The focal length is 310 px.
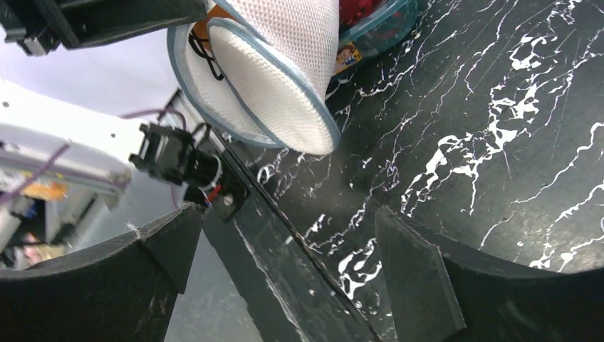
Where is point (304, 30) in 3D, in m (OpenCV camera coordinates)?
(0.002, -0.115, 0.245)

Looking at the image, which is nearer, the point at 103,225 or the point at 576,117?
the point at 576,117

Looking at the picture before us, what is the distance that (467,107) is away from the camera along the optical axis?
1.123ft

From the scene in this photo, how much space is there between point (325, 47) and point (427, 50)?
0.635 feet

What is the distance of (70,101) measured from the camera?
0.636 m

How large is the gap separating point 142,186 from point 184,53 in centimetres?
57.1

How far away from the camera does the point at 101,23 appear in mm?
188

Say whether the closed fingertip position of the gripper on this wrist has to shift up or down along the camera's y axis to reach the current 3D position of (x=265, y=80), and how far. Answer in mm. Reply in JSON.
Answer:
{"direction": "up", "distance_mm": 90}

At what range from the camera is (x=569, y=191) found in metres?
0.269

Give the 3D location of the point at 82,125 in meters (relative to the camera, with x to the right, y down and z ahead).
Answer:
(-0.296, -0.065, 0.411)

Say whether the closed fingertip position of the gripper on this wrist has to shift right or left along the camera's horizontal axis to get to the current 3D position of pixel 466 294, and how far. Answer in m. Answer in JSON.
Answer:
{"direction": "right", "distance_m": 0.045}

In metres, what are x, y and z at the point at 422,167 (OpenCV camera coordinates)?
(0.137, -0.007, 0.350)

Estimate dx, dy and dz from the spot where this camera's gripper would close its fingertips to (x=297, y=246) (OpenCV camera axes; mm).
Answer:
(1, 80, 269)

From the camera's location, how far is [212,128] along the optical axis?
2.030ft

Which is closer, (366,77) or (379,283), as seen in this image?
(379,283)

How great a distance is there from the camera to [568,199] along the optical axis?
0.268 meters

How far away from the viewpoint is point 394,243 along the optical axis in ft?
0.392

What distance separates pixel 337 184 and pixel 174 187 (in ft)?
1.263

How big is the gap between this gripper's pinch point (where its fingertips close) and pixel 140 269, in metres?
0.071

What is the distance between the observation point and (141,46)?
25.37 inches

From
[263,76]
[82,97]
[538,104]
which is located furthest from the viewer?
[82,97]

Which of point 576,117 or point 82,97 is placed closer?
point 576,117

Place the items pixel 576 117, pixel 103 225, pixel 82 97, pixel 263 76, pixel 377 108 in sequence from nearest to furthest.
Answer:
pixel 263 76, pixel 576 117, pixel 377 108, pixel 82 97, pixel 103 225

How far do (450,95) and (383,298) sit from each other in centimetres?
24.3

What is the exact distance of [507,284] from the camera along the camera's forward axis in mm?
55

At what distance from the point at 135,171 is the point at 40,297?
2.592ft

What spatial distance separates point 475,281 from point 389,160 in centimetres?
32.2
